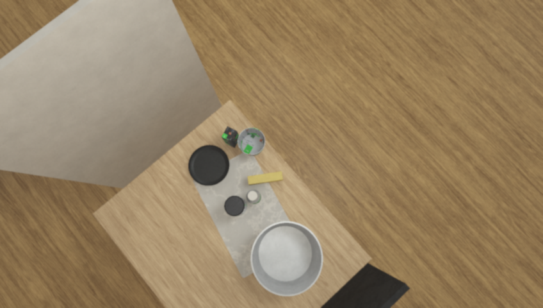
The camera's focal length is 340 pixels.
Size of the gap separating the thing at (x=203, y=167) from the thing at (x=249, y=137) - 56 mm
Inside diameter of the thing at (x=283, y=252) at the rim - 215 mm
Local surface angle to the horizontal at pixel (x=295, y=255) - 0 deg
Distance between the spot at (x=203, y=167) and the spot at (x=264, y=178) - 226 mm
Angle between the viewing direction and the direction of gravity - 9 deg
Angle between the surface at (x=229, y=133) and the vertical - 90 deg
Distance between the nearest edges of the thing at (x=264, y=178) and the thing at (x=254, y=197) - 21 mm
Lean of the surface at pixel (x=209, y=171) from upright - 90 deg
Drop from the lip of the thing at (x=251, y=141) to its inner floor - 68 mm
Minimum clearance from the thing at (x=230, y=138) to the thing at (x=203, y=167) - 26 mm
